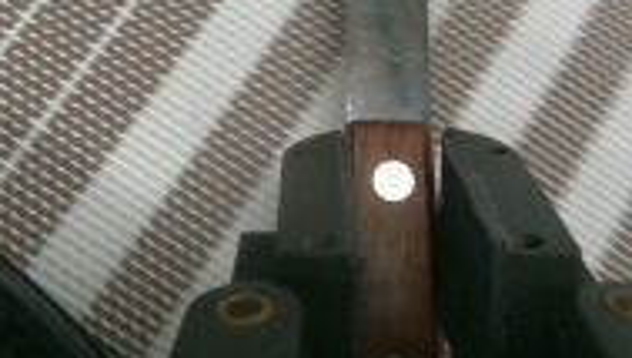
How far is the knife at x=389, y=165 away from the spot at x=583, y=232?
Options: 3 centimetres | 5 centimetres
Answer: 5 centimetres
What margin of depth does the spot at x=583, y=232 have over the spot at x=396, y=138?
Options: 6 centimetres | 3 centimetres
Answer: 3 centimetres
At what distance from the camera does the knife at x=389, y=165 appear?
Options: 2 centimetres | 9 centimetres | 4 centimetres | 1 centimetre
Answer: 9 centimetres
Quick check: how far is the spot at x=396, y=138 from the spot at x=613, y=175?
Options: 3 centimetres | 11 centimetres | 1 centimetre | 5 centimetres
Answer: 5 centimetres
